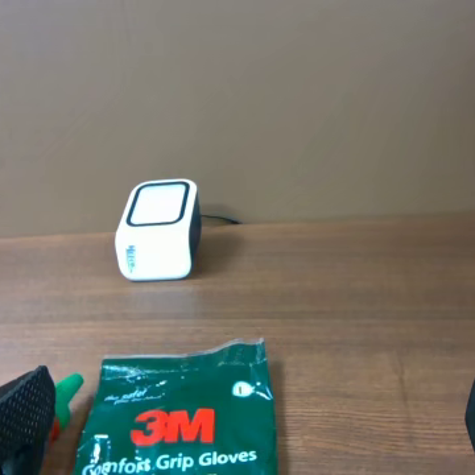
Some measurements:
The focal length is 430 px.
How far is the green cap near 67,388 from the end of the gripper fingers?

Close to 291 millimetres.

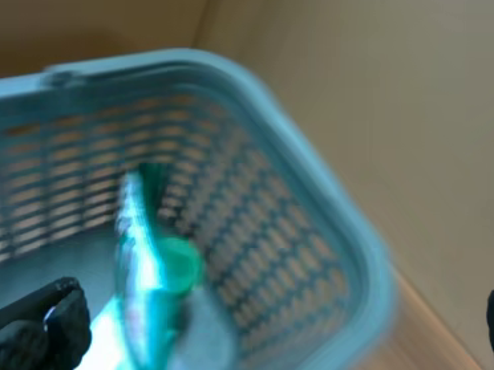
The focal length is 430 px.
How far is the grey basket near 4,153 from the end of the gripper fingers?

Close to 339 millimetres.

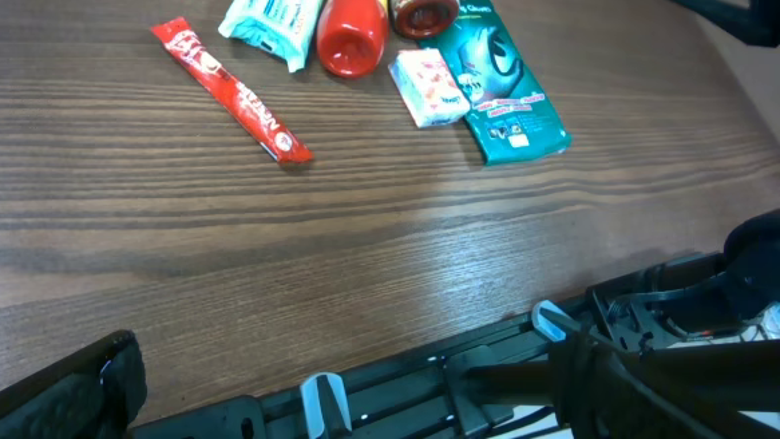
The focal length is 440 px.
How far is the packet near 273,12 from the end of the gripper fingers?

Close to 325 millimetres.

